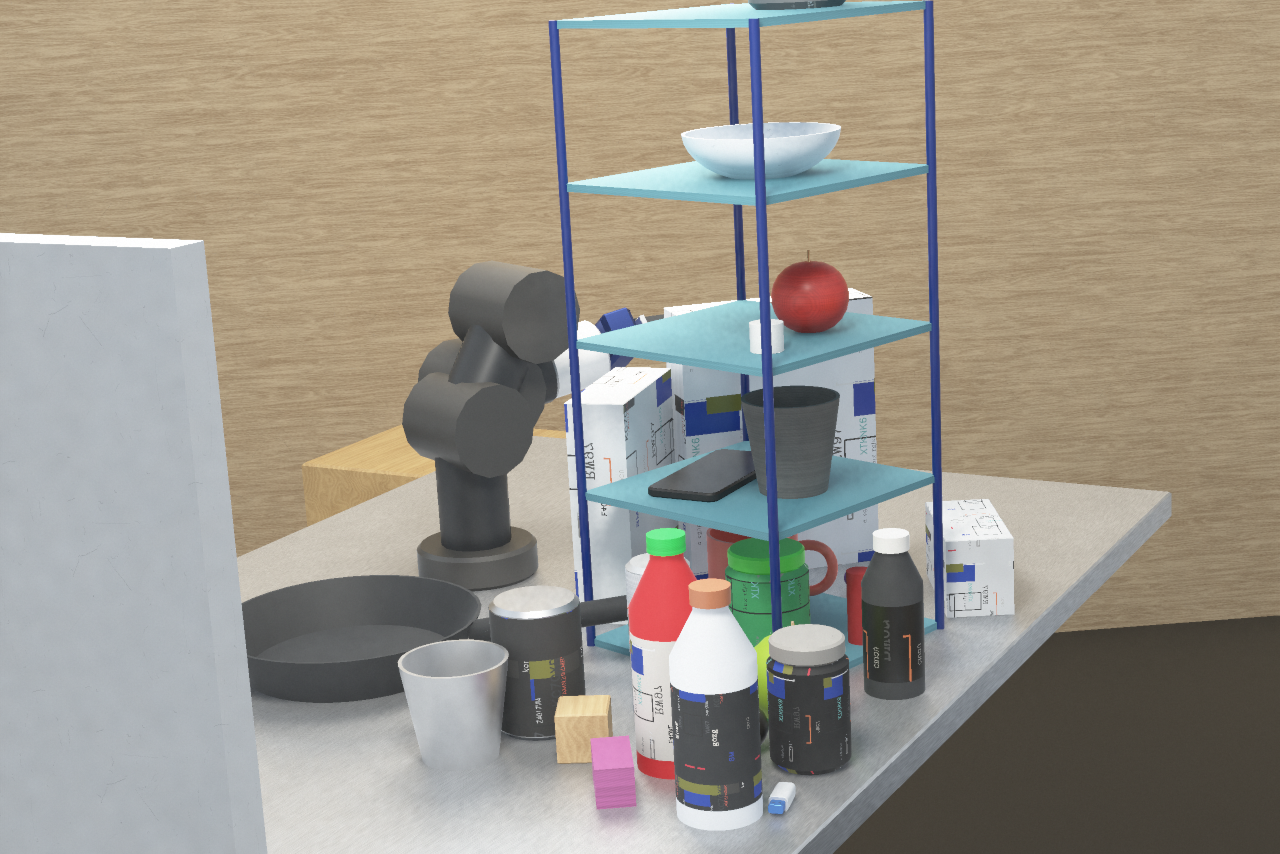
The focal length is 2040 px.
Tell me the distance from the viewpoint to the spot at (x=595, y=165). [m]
roughly 4.10 m

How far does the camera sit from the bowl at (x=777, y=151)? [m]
roughly 1.68 m

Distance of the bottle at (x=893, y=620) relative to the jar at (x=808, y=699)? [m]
roughly 0.17 m

